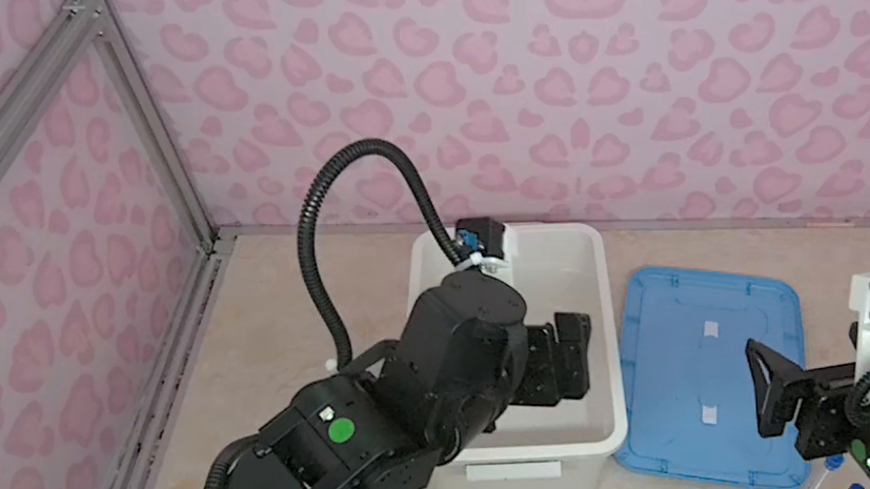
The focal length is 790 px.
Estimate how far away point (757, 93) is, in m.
1.089
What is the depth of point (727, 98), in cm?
109.5
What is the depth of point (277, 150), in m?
1.154
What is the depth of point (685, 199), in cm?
123.6
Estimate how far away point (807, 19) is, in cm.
100.8
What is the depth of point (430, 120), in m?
1.122
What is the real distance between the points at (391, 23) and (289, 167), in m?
0.292
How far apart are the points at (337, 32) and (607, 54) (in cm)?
35.3
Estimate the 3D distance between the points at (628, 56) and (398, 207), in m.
0.434
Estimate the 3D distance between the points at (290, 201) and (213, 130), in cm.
15.8
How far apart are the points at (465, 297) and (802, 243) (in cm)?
86.4
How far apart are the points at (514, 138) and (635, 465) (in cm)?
49.7
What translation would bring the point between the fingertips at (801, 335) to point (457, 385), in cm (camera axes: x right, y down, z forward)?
-26.9, 2.2, -16.2
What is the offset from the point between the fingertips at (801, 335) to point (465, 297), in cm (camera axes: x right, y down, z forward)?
-26.3, -3.3, -17.0
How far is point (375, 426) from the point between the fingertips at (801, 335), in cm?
37.2
